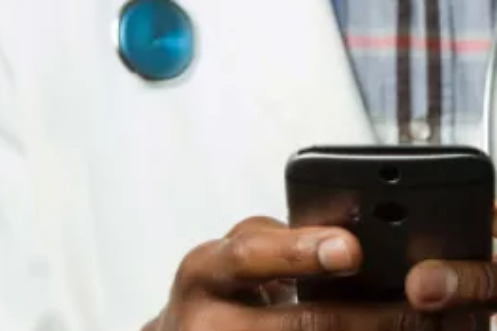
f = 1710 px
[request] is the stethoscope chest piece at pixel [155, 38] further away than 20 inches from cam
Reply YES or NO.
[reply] YES.
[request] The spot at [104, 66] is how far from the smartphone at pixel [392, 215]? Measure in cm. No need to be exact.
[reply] 27 centimeters.
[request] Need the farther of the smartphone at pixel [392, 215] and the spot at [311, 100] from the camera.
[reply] The spot at [311, 100].
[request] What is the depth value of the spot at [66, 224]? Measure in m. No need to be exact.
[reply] 0.82 meters.
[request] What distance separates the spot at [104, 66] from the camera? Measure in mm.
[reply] 820 millimeters.
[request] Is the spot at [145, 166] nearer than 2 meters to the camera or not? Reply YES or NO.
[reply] YES.
